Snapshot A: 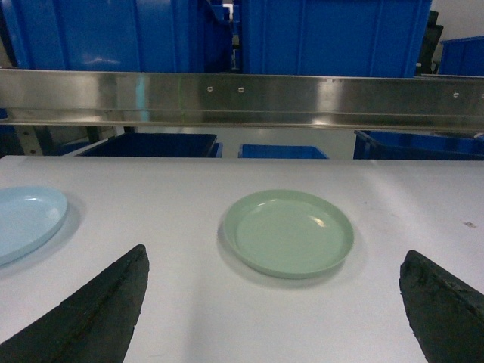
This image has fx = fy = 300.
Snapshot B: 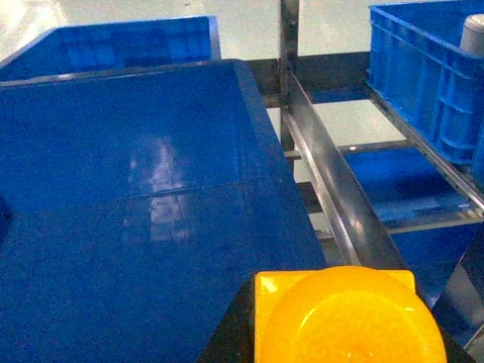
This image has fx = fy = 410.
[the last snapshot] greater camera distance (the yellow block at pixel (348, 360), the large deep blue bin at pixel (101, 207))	large deep blue bin
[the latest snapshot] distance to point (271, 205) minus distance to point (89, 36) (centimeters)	-58.4
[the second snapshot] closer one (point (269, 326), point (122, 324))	point (269, 326)
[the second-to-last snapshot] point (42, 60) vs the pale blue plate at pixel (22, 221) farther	point (42, 60)
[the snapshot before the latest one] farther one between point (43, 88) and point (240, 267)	point (43, 88)
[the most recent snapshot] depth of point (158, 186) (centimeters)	55.0
